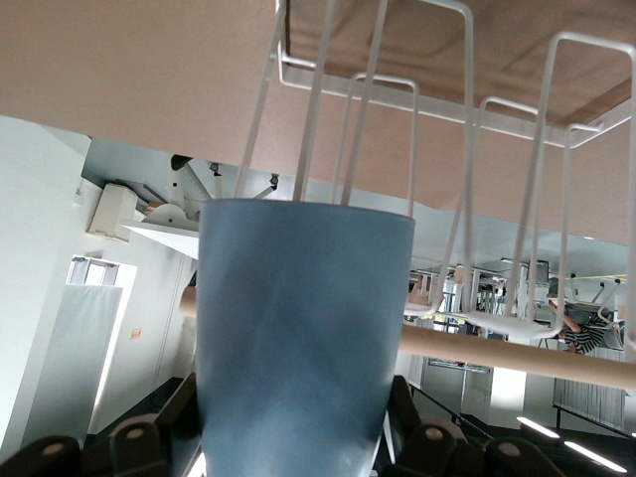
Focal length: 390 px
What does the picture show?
A blue cup is held between dark gripper fingers near a white wire rack on a brown surface, with an indoor room behind, all seen upside down.
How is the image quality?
Slightly soft and grainy
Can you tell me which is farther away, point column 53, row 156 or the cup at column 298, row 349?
Point column 53, row 156.
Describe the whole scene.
The view is upside down, with a brown tabletop and a white wire rack at the top and ceiling lights at the bottom. A plain blue cup sits in the middle between dark gripper fingers. Behind it is a room with pale walls, equipment and a person in a striped top at the right.
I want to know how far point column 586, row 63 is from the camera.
20.0 centimeters.
